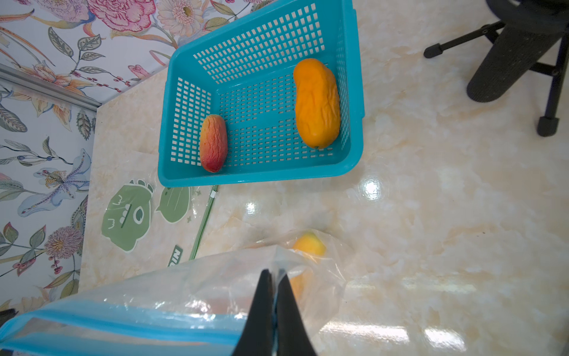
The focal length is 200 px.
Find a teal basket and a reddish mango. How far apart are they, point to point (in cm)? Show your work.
Teal basket: at (230, 72), depth ≈ 42.8 cm
Reddish mango: at (214, 131), depth ≈ 39.9 cm
Difference in the image plane ≈ 12.6 cm
Depth difference = 42.8 - 39.9 = 2.9 cm
Straight-line distance = √(difference in the image plane² + depth difference²) = √(12.6² + 2.9²) = 12.9 cm
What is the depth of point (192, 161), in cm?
41.6
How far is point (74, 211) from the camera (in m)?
0.661
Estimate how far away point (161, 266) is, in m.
0.473
